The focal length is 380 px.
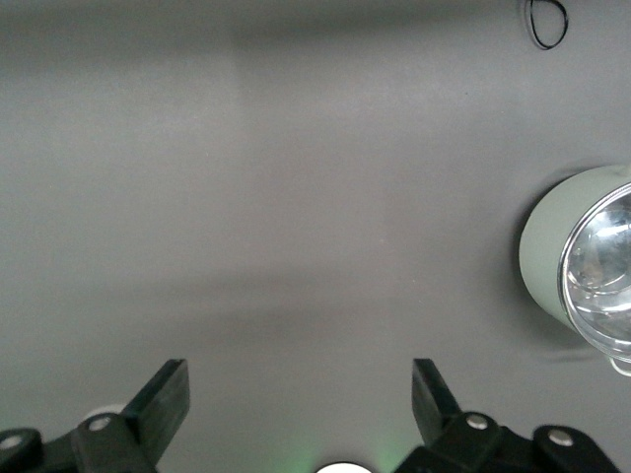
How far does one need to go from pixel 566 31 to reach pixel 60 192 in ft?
2.67

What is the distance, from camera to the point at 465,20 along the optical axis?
538 mm

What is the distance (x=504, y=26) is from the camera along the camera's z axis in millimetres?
537

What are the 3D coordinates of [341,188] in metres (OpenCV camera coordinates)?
(0.037, -0.077, 0.599)

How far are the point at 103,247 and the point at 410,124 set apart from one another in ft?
1.78

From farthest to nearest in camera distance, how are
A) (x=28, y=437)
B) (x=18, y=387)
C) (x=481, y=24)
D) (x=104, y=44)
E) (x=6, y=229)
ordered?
(x=18, y=387) > (x=6, y=229) > (x=104, y=44) > (x=481, y=24) > (x=28, y=437)

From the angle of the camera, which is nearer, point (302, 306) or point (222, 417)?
point (302, 306)

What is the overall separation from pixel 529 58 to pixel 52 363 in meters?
0.95

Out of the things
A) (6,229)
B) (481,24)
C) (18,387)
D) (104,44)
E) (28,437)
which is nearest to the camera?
(28,437)

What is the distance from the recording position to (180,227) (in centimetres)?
62.8

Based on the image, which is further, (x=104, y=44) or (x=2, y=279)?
(x=2, y=279)

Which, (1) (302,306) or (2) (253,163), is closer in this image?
(2) (253,163)

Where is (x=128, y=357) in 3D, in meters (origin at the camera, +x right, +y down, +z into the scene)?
(-0.343, 0.216, 0.686)

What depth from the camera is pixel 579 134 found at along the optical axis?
0.56 metres

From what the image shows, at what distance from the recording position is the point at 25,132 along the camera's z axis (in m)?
0.61

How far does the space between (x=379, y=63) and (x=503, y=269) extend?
37.5cm

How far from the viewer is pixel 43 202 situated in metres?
0.63

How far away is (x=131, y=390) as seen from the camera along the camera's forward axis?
0.70m

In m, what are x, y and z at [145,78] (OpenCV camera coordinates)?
(-0.265, -0.245, 0.581)

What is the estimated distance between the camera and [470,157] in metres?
0.58

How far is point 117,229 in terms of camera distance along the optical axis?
0.64 metres

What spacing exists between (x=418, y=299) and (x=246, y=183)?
33.7cm

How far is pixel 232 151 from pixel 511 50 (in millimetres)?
436
